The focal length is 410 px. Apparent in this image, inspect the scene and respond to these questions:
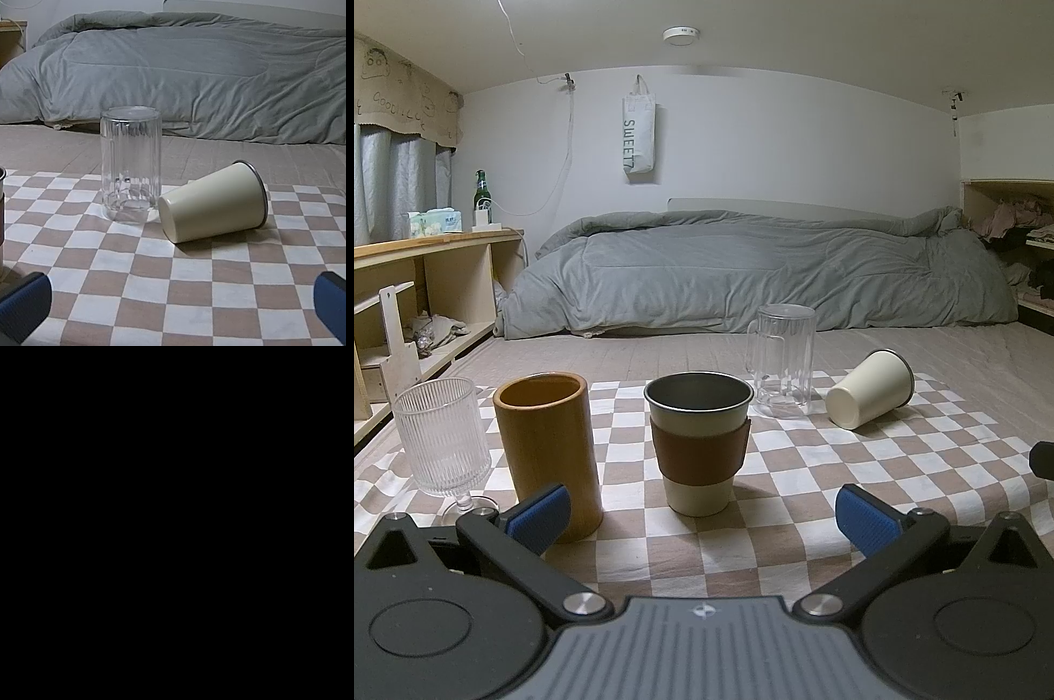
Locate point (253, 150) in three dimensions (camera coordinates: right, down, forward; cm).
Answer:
(21.5, -6.1, 106.7)

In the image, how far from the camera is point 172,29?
53.12 inches

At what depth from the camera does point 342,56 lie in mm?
1254

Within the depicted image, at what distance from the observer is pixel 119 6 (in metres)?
1.48

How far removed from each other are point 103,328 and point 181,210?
0.514 feet

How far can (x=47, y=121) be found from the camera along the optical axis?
118.6 centimetres

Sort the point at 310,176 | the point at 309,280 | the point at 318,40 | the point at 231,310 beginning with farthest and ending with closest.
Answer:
the point at 318,40 > the point at 310,176 > the point at 309,280 > the point at 231,310

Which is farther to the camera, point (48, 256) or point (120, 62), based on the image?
point (120, 62)

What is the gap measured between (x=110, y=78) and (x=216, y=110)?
0.32 meters

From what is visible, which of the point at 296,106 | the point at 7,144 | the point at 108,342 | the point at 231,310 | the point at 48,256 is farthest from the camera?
the point at 296,106

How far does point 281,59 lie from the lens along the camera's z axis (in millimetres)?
1254

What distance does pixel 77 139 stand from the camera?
1108 millimetres

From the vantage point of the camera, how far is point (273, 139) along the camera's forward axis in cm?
114.8

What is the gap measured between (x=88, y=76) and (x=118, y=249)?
0.85 m

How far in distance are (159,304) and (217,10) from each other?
1.32 metres

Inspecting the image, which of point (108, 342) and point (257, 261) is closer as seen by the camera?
point (108, 342)

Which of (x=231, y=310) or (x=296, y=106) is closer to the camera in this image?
(x=231, y=310)

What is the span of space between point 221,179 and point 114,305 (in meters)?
0.19

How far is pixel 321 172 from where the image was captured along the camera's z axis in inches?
35.57

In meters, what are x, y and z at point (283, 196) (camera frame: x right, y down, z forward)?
(0.156, 0.034, 0.564)

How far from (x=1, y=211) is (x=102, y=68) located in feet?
3.00

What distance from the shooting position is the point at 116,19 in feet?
4.58

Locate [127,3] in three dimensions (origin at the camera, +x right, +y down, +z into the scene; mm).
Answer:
(-181, -655, 1470)
